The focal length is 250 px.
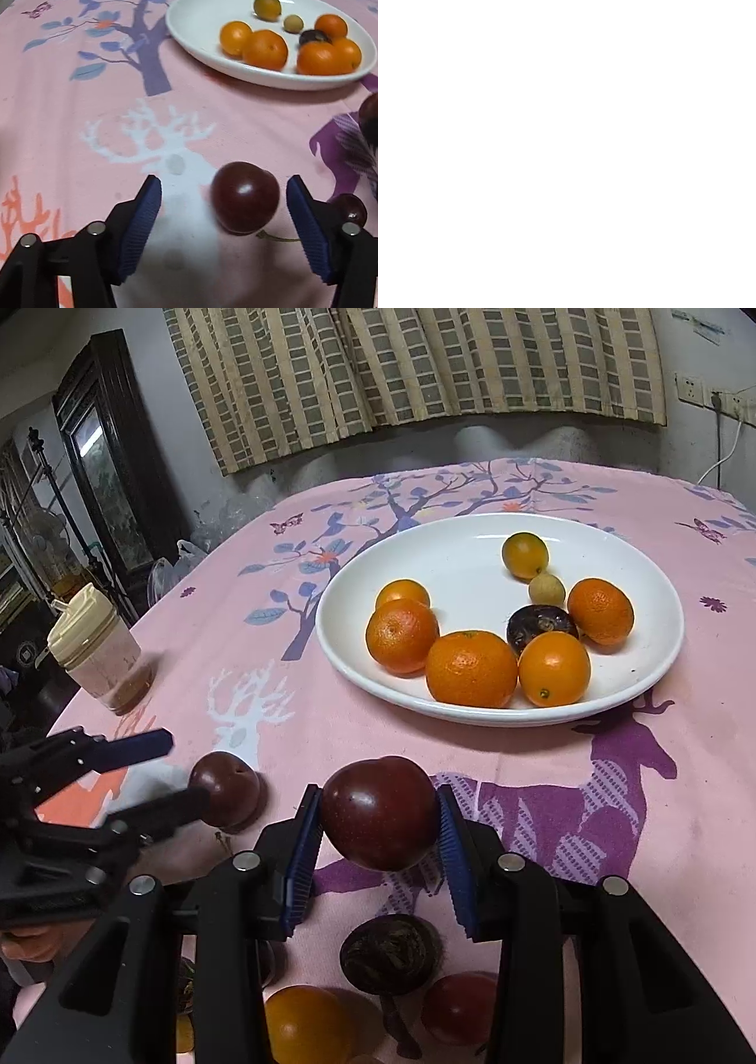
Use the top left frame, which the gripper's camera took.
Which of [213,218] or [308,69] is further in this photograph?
[308,69]

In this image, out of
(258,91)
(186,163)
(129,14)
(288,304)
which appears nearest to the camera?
(288,304)

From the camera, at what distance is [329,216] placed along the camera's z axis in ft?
0.263

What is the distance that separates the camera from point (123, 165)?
0.176 metres

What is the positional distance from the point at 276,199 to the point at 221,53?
0.562 ft

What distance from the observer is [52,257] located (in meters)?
0.072

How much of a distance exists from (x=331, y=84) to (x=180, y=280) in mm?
189

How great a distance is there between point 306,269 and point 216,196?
0.074 m

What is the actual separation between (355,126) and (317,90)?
5.2cm

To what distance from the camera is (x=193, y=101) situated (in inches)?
8.14

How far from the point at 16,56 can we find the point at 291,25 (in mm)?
373

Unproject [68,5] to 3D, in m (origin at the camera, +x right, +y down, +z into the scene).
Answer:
(-0.228, -0.251, 0.346)

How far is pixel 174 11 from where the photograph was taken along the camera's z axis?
0.257m

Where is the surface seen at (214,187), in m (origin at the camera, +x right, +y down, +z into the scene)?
(0.014, 0.019, 0.134)

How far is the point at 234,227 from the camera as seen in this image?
132 mm

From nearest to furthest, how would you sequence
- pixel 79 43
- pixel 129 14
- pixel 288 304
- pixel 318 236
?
pixel 318 236
pixel 288 304
pixel 79 43
pixel 129 14

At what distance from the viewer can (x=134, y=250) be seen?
0.085 meters

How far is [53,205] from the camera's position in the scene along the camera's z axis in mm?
155

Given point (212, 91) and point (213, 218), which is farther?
point (212, 91)

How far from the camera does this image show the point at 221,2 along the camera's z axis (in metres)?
0.302

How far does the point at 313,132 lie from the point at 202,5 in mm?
230

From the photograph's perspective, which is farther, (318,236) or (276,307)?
(276,307)

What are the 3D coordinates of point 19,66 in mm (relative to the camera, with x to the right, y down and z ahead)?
(-225, -101, 251)
